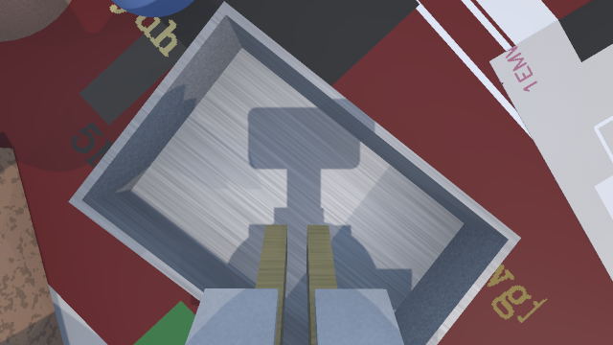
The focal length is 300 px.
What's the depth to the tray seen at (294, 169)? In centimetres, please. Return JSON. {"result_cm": 13.1}
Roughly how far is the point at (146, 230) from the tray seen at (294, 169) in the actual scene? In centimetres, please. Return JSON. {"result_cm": 6.2}
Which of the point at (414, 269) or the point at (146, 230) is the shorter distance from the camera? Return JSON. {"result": "point at (146, 230)"}
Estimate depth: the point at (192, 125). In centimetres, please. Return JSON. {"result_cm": 13.0}
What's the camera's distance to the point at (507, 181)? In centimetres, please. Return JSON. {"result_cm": 13.6}
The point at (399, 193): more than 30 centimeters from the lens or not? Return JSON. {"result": false}
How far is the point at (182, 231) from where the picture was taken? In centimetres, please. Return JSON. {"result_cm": 13.1}
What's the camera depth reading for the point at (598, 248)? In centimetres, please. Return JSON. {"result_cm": 13.8}
